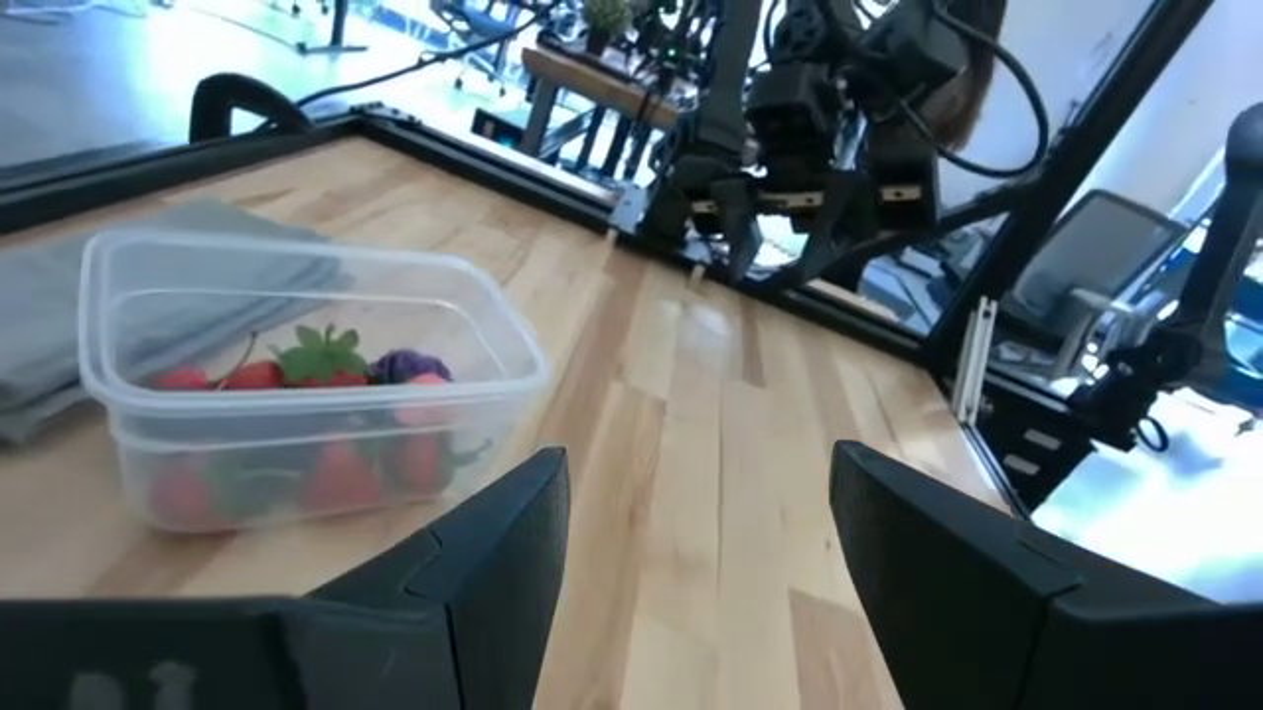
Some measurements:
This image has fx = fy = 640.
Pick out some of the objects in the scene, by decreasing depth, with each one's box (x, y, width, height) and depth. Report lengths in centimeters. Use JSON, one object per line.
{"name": "gray office chair", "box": [993, 189, 197, 192], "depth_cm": 247.9}
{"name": "gray folded cloth", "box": [0, 201, 343, 243], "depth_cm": 32.5}
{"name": "purple berry", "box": [371, 349, 81, 36], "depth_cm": 31.7}
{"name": "red strawberry", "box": [154, 367, 57, 23], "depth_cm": 30.0}
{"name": "red strawberry", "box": [221, 361, 63, 29], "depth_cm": 29.9}
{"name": "red strawberry", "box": [276, 325, 93, 62], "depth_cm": 29.8}
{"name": "clear plastic container", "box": [79, 231, 470, 301], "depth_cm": 28.5}
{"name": "red strawberry", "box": [300, 440, 85, 71], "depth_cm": 26.5}
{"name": "red strawberry", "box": [395, 373, 55, 53], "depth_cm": 25.6}
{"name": "red strawberry", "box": [148, 456, 79, 75], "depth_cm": 23.5}

